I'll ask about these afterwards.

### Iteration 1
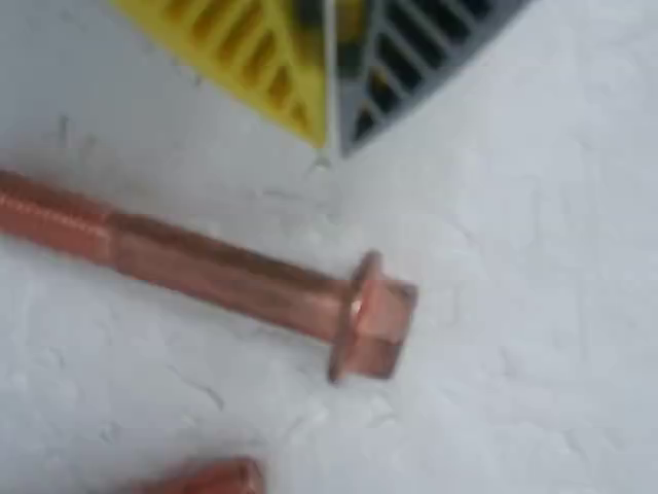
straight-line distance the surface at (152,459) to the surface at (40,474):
34 mm.

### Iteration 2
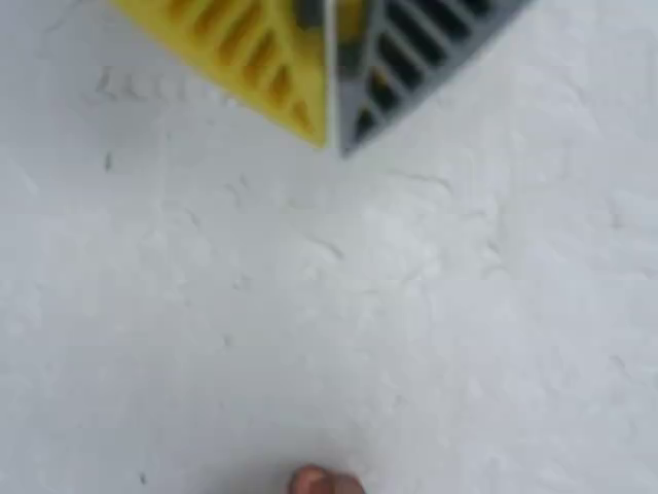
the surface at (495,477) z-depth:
150 mm.
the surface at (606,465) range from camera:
154 mm.
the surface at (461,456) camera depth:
152 mm.

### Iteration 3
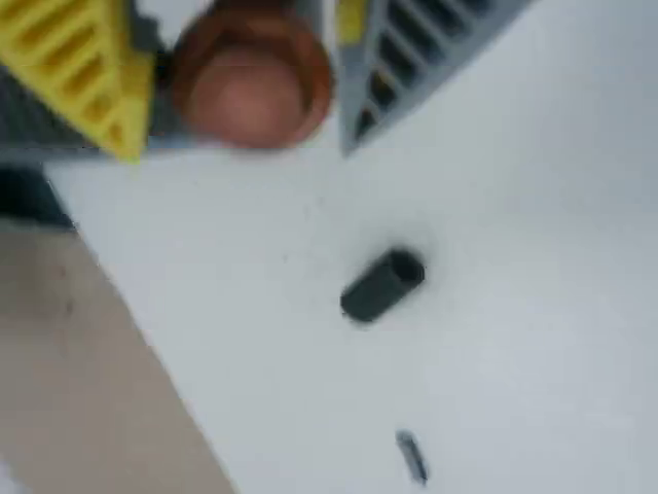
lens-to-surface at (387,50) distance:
78 mm.

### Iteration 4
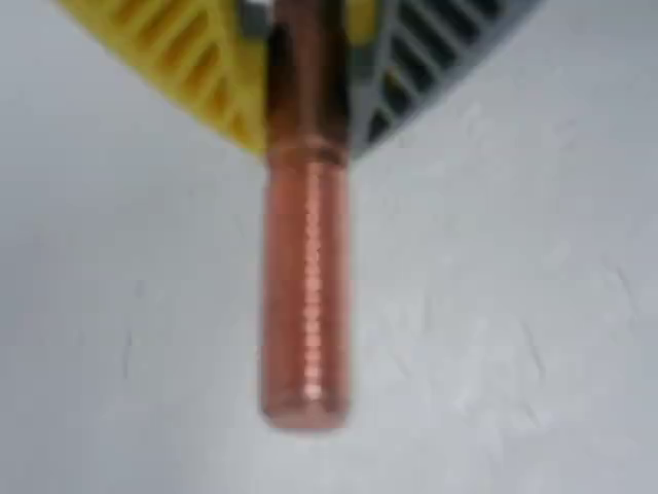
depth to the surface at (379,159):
207 mm.
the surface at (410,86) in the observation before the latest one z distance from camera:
80 mm.
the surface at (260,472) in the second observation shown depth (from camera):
146 mm.
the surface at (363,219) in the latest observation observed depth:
213 mm.
